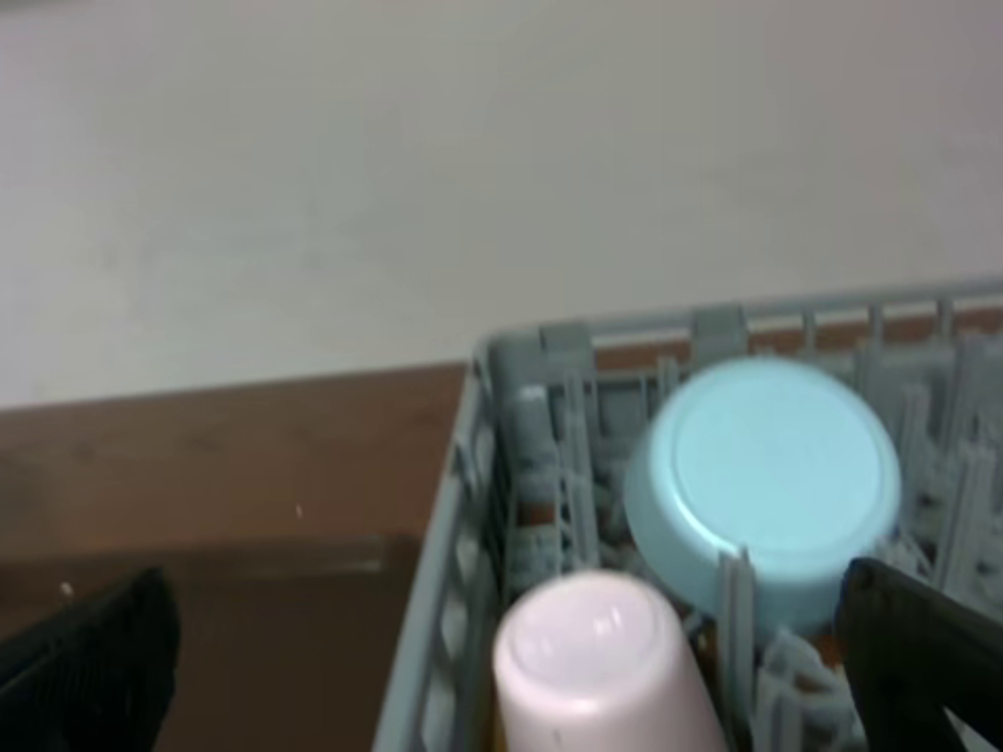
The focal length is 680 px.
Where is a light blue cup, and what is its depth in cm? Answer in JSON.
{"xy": [763, 473], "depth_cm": 26.8}
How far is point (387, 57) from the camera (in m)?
0.538
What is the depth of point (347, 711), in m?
0.305
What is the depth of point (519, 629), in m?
0.205
